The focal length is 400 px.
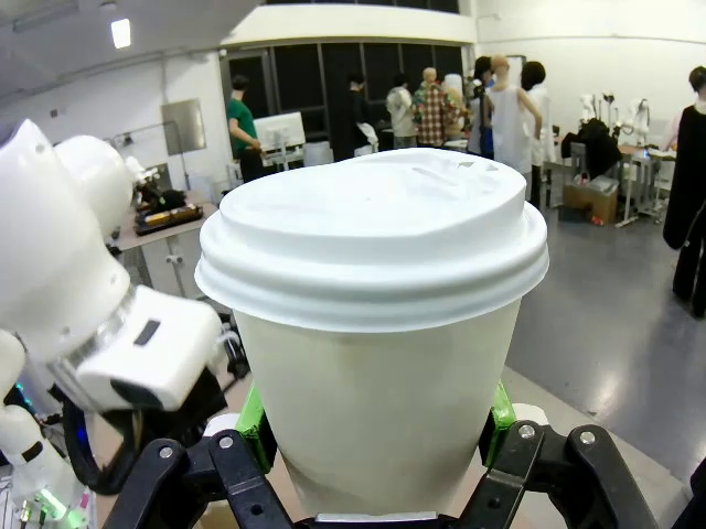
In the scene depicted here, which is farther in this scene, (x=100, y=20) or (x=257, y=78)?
(x=257, y=78)

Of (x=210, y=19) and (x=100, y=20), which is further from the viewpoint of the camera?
(x=210, y=19)

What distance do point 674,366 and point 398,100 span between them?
4631 millimetres

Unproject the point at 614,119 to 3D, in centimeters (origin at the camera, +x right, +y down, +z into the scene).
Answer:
(343.2, -201.8, 421.5)

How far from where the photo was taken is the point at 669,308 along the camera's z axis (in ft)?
7.526

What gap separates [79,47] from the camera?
322.6cm

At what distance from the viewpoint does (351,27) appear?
5879 millimetres

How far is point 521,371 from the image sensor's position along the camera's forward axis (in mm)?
2058

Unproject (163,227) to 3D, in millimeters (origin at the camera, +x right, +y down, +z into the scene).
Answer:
(-1015, -245, 1987)

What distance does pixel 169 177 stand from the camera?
18.447 ft

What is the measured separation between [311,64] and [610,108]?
15.164ft

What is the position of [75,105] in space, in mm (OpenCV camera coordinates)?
(-4053, -2455, 4503)

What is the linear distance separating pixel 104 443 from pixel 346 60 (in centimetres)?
670.9

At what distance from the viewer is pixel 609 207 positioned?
3867 mm

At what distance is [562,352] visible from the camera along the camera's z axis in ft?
7.026

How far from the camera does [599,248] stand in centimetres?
336.4

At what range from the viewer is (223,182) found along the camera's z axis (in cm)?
595.1

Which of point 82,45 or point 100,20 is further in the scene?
point 82,45

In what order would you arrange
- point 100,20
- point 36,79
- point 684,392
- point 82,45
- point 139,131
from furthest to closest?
point 139,131, point 36,79, point 82,45, point 100,20, point 684,392

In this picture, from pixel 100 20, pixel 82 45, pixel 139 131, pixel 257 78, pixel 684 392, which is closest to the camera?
pixel 684 392

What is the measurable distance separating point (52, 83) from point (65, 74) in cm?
32.1

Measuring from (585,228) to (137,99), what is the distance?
244.69 inches

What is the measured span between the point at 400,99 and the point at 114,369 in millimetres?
5562
